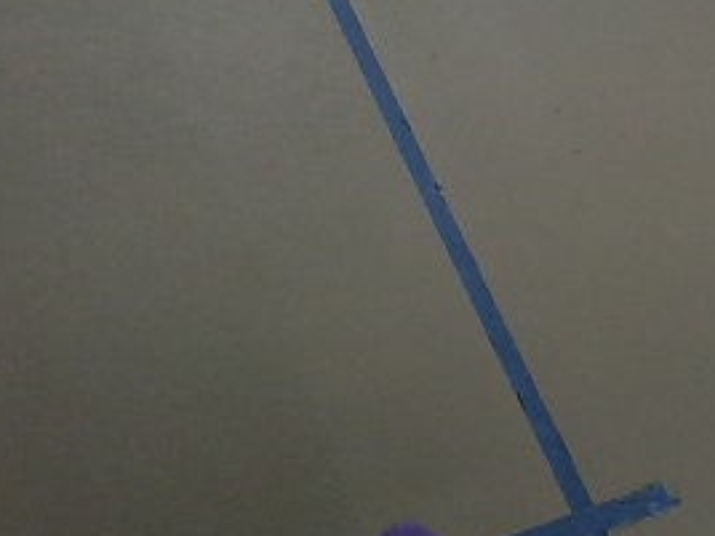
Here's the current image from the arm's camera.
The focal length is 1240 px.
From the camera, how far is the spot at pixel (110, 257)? Around 15.4 inches.
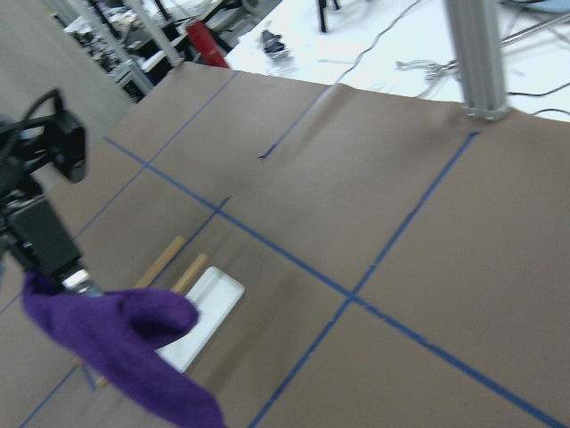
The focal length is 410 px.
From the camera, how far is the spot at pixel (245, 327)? Around 26.3 inches.
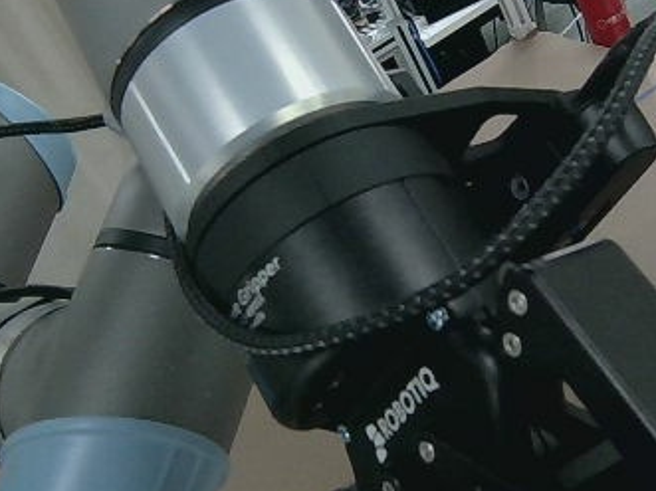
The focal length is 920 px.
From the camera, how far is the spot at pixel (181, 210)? Around 10.5 inches.
